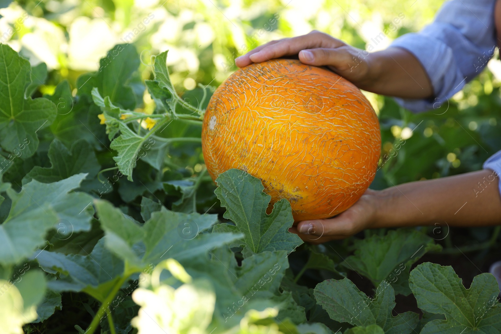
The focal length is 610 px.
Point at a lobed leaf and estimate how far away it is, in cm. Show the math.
Pixel: (390, 256)
Edge pixels: (345, 267), (439, 245)
Size in the image = sqrt((439 - 345)^2 + (267 - 245)^2) = 97 px
Physical size: about 13.6 cm
Distance = focal length * physical size / size in the image = 610 * 13.6 / 97 = 85.5 cm
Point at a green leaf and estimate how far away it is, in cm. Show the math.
Pixel: (160, 235)
Edge pixels: (105, 232), (240, 237)
Size in the image = sqrt((240 - 105)^2 + (237 - 232)^2) = 135 px
Physical size: about 13.0 cm
Distance = focal length * physical size / size in the image = 610 * 13.0 / 135 = 58.7 cm
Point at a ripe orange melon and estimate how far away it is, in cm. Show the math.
Pixel: (293, 136)
Edge pixels: (211, 98), (374, 172)
Size in the image = sqrt((374 - 211)^2 + (172 - 98)^2) = 179 px
Physical size: about 22.9 cm
Distance = focal length * physical size / size in the image = 610 * 22.9 / 179 = 78.0 cm
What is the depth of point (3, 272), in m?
0.567
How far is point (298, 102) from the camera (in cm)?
77.3
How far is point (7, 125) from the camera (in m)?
0.807
